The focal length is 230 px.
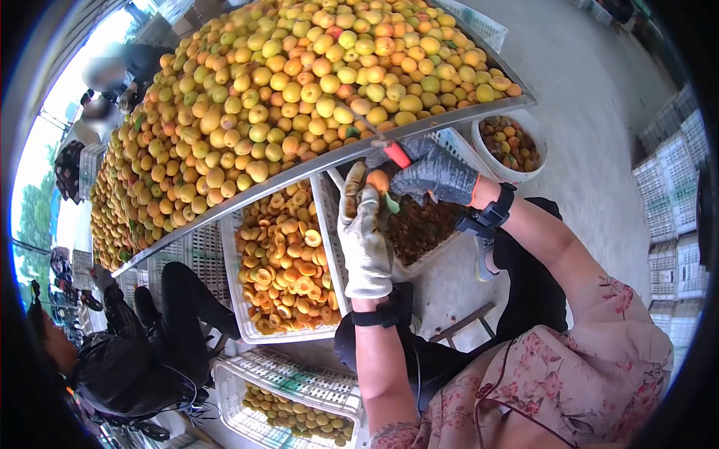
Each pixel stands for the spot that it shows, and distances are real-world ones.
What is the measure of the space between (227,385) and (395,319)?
0.79 metres

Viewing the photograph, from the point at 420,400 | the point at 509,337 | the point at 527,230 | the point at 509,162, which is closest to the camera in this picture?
the point at 527,230

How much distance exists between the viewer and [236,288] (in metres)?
0.59

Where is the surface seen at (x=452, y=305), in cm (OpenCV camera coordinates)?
(30.8, 32.1, 71.3)

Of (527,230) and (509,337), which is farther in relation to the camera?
(509,337)

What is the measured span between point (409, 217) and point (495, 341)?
46.5cm

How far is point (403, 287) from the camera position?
336 mm

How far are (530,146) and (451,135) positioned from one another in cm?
30.0

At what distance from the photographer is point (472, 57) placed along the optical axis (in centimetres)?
40.5

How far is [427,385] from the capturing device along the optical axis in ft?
1.09

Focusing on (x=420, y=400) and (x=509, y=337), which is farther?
(x=509, y=337)

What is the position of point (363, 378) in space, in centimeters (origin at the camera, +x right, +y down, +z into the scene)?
(-0.2, 24.2, 27.4)

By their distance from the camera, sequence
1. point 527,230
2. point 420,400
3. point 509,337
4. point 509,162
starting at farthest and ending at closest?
point 509,162
point 509,337
point 420,400
point 527,230

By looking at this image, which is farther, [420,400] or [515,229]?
[420,400]

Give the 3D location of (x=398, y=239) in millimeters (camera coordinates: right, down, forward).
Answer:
(114, 87, 763)

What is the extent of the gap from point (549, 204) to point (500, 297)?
49.1cm

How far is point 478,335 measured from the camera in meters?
0.67

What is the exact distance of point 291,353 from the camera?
0.78m

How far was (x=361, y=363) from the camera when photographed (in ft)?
0.92

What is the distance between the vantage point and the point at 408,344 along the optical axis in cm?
33.1

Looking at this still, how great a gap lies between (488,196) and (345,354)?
0.33m

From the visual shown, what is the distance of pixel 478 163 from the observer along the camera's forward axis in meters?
0.55

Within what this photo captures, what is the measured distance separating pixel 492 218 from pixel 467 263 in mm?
528
